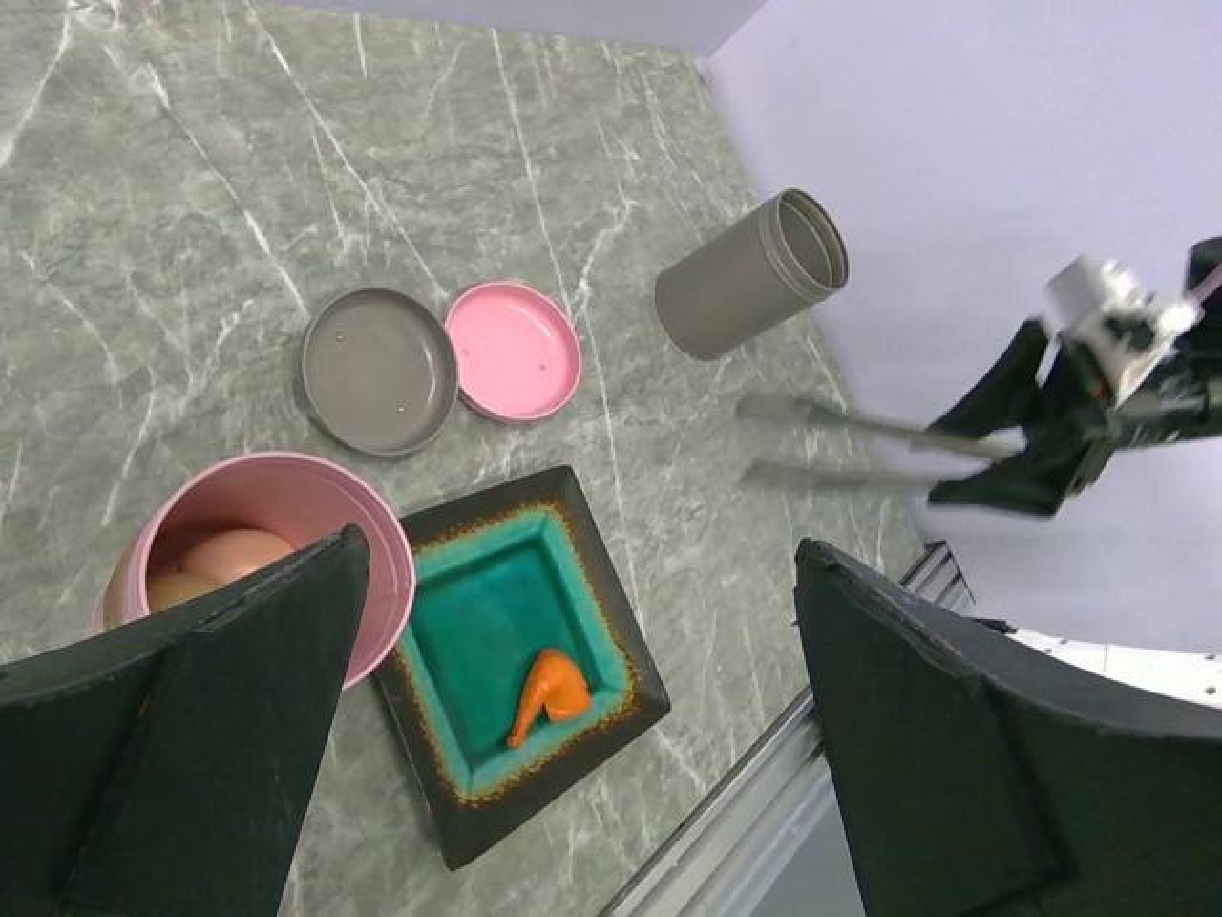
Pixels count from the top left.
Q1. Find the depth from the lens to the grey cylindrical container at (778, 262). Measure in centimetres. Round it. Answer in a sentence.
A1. Seen from the camera, the grey cylindrical container at (778, 262) lies at a depth of 63 centimetres.

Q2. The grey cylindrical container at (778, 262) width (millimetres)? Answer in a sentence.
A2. The grey cylindrical container at (778, 262) is approximately 95 millimetres in width.

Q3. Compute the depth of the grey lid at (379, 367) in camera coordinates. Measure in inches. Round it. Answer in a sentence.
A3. The distance between the lens and the grey lid at (379, 367) is 20 inches.

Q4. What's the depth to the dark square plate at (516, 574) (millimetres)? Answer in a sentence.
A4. The depth of the dark square plate at (516, 574) is 537 millimetres.

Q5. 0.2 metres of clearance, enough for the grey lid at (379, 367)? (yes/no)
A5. yes

